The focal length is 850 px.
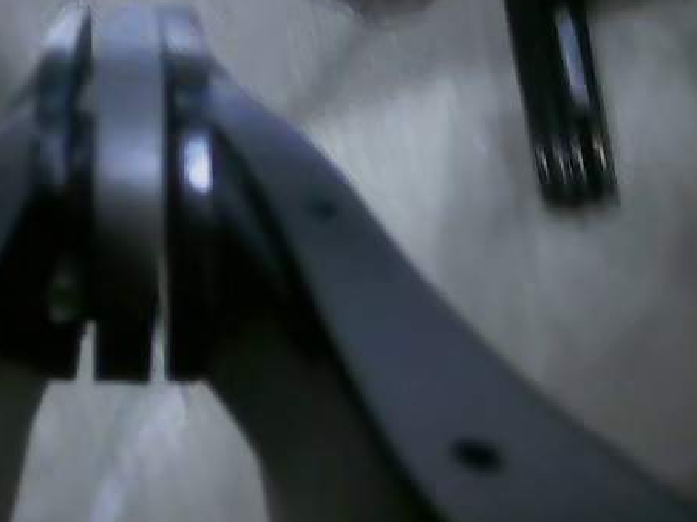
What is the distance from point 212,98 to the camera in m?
0.097

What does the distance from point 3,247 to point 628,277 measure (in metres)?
1.165

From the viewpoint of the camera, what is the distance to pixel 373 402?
6.5cm

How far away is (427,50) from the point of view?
0.969 metres

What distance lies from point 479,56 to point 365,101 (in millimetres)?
145

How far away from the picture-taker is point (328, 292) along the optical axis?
0.245 feet

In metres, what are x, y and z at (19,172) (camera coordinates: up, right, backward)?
(0.009, -0.034, -0.083)

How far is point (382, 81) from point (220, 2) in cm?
20.7

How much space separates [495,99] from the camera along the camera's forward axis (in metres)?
1.024

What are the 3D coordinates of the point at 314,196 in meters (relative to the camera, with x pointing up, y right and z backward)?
(0.006, -0.004, -0.086)

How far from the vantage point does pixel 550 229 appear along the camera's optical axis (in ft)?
3.643

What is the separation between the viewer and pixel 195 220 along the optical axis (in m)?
0.092

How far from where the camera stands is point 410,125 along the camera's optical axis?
98.8 cm

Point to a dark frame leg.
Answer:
(549, 56)

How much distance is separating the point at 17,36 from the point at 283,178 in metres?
0.783
